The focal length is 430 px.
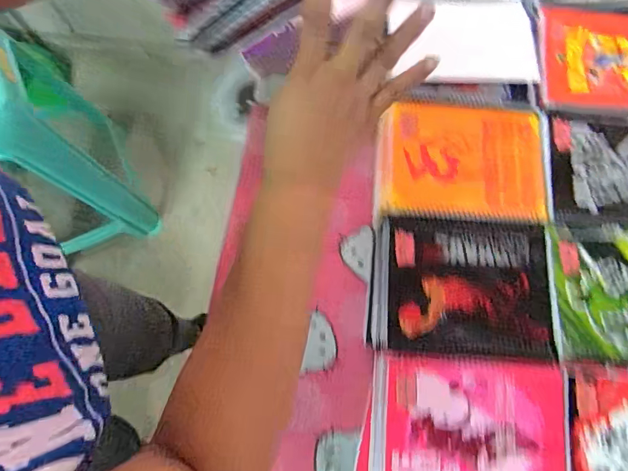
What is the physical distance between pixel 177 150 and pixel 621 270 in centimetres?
125.1

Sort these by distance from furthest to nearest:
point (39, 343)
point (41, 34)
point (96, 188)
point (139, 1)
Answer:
point (41, 34), point (139, 1), point (96, 188), point (39, 343)

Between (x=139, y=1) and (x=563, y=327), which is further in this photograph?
(x=139, y=1)

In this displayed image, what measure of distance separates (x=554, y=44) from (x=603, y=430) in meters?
0.508

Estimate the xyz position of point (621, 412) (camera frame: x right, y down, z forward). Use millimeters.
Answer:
(345, 199, 460)

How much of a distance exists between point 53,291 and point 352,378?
0.380 metres

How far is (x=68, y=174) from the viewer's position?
3.399 ft

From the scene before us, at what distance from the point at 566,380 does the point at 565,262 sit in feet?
0.457

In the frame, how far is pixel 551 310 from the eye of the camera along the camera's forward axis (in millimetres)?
489

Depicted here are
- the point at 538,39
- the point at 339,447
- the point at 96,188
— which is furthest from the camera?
the point at 96,188

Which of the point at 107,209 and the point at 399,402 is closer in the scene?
the point at 399,402

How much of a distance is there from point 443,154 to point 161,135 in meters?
1.096

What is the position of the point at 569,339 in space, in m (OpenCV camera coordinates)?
(0.298, 0.121, 0.482)

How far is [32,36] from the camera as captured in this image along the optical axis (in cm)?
144.1

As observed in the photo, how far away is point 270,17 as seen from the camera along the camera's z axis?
310mm

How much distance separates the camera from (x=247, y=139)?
1380 millimetres

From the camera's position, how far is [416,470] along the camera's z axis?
45.2 centimetres

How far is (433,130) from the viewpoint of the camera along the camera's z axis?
554mm

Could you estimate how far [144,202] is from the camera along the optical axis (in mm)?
1359

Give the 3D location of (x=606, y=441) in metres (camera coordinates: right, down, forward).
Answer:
(0.324, 0.228, 0.454)

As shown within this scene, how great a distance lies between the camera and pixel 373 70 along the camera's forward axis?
31.9cm

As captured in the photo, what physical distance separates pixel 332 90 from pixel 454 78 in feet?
1.045

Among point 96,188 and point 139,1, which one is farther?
point 139,1
